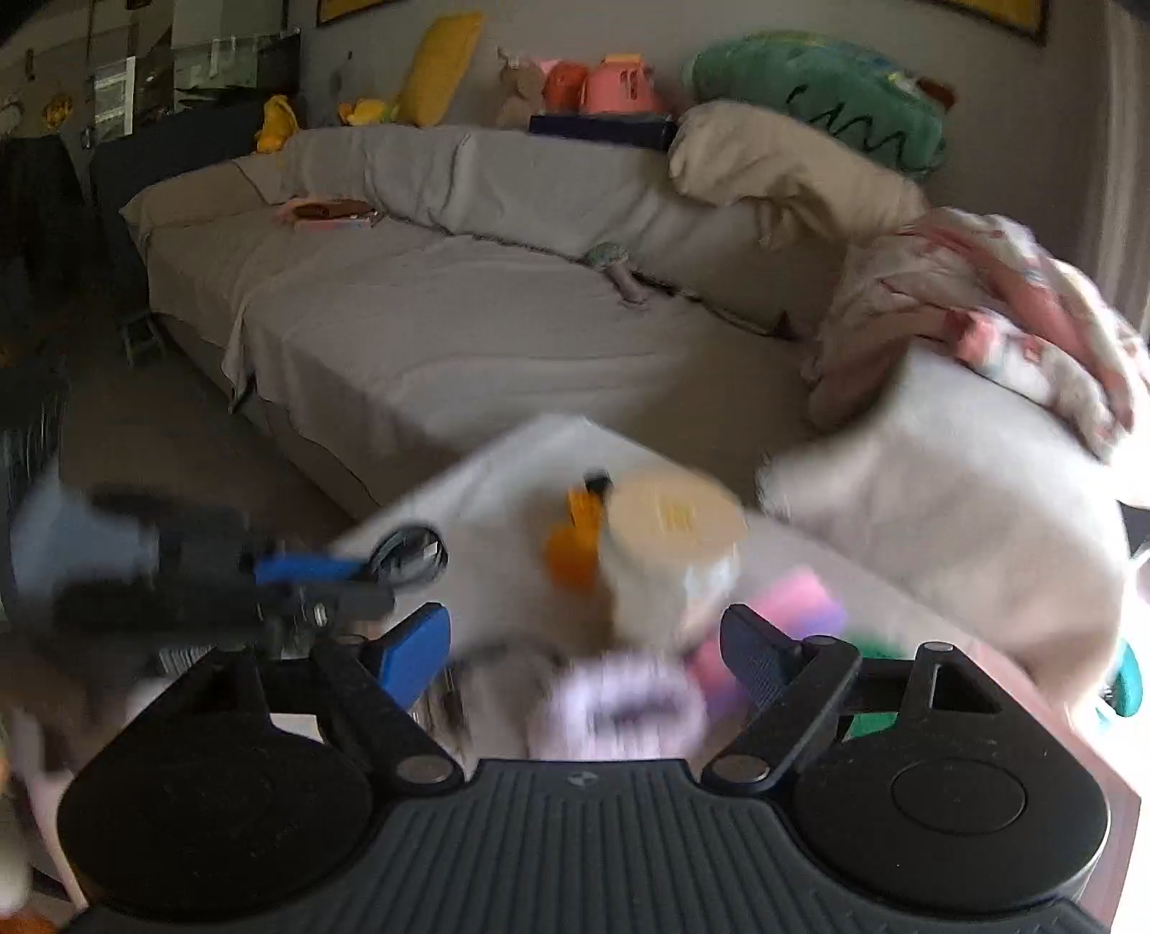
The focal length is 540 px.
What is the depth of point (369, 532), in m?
0.366
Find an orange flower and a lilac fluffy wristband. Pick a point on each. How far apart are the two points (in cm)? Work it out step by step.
Orange flower: pixel (572, 544), depth ≈ 34.0 cm
Lilac fluffy wristband: pixel (618, 707), depth ≈ 23.6 cm
Gap across the image ≈ 7.0 cm
Depth gap = 34.0 − 23.6 = 10.4 cm
Straight-line distance = √(gap across the image² + depth gap²) = √(7.0² + 10.4²) = 12.5 cm
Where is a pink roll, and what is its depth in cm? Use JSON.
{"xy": [790, 603], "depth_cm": 26.6}
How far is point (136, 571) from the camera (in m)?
0.144
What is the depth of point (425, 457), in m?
0.652
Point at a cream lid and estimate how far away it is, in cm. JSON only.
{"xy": [676, 544], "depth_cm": 24.8}
